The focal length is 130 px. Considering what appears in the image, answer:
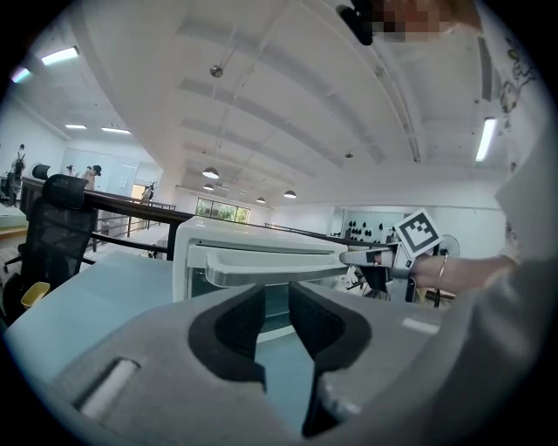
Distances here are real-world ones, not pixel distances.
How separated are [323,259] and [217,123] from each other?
4319 mm

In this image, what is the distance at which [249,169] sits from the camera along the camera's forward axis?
497.4 centimetres

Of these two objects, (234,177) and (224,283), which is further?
(234,177)

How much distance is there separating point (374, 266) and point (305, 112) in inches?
140.59

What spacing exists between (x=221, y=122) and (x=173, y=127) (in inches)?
64.17

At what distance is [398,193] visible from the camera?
10.145 ft

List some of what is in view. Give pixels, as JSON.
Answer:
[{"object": "door handle", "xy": [270, 265]}]

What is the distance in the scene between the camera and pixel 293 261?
23.9cm

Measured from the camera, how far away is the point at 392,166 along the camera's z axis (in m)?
3.16

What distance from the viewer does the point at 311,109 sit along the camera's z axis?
7.898 feet

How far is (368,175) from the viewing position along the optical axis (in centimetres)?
383.7

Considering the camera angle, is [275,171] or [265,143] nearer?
[265,143]

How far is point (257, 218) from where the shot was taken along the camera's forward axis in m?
6.10

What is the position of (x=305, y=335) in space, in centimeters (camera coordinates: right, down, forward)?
(2.2, 9.2, 8.4)

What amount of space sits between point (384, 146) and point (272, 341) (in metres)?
4.47

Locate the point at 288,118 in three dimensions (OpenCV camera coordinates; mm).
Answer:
(246, -2609, 2839)

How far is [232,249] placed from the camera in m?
0.20

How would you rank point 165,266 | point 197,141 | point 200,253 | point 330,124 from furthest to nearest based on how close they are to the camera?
point 197,141 → point 330,124 → point 165,266 → point 200,253
